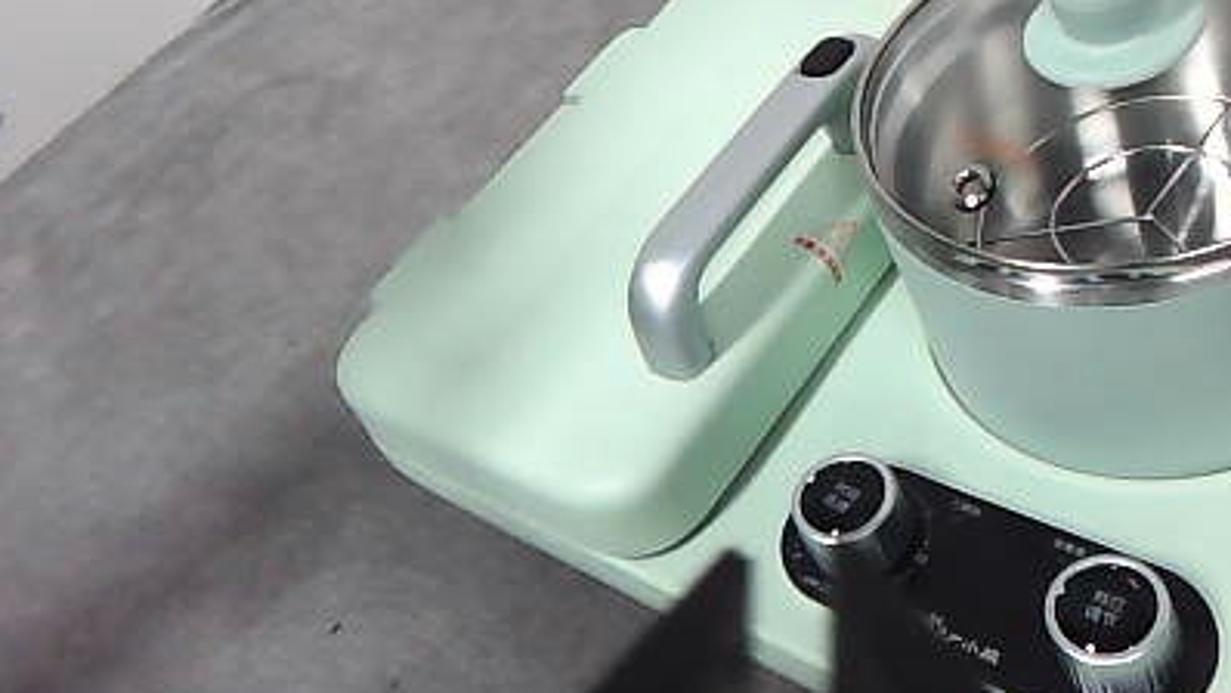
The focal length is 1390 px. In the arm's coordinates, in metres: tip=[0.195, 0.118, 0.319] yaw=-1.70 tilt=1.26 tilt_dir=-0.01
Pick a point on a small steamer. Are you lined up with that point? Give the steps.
Small steamer: pixel (1176, 338)
Spot straight below the gripper: below the image
Offset right in the image: about 0.047 m
Offset up in the image: about 0.185 m
Image right, in the arm's axes = (cos(yaw), sin(yaw)) = (cos(-1.70), sin(-1.70)) = (-0.129, -0.992)
Image up, in the arm's axes = (-sin(yaw), cos(yaw)) = (0.992, -0.129)
Move = offset right * image right + offset up * image up = 0.047 * (-0.129, -0.992) + 0.185 * (0.992, -0.129) = (0.177, -0.070) m
Target = tip + move = (0.195, 0.118) + (0.177, -0.070) = (0.372, 0.048) m
Distance to move = sqrt(0.177^2 + (-0.070)^2) = 0.190 m
Lined up (within 0.02 m)? 0.190 >= 0.02, so no
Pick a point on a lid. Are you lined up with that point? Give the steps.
Lid: pixel (1130, 91)
Spot straight below the gripper: below the image
Offset right in the image: about 0.053 m
Offset up in the image: about 0.248 m
Image right, in the arm's axes = (cos(yaw), sin(yaw)) = (cos(-1.70), sin(-1.70)) = (-0.129, -0.992)
Image up, in the arm's axes = (-sin(yaw), cos(yaw)) = (0.992, -0.129)
Move = offset right * image right + offset up * image up = 0.053 * (-0.129, -0.992) + 0.248 * (0.992, -0.129) = (0.239, -0.085) m
Target = tip + move = (0.195, 0.118) + (0.239, -0.085) = (0.434, 0.033) m
Distance to move = sqrt(0.239^2 + (-0.085)^2) = 0.254 m
Lined up (within 0.02 m)? 0.254 >= 0.02, so no
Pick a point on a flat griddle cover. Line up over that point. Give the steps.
Flat griddle cover: pixel (576, 326)
Spot straight below the gripper: below the image
Offset right in the image: about -0.143 m
Offset up in the image: about 0.275 m
Image right, in the arm's axes = (cos(yaw), sin(yaw)) = (cos(-1.70), sin(-1.70)) = (-0.129, -0.992)
Image up, in the arm's axes = (-sin(yaw), cos(yaw)) = (0.992, -0.129)
Move = offset right * image right + offset up * image up = -0.143 * (-0.129, -0.992) + 0.275 * (0.992, -0.129) = (0.291, 0.106) m
Target = tip + move = (0.195, 0.118) + (0.291, 0.106) = (0.486, 0.224) m
Distance to move = sqrt(0.291^2 + 0.106^2) = 0.310 m
Lined up to begin with (within 0.02 m)? 0.310 >= 0.02, so no
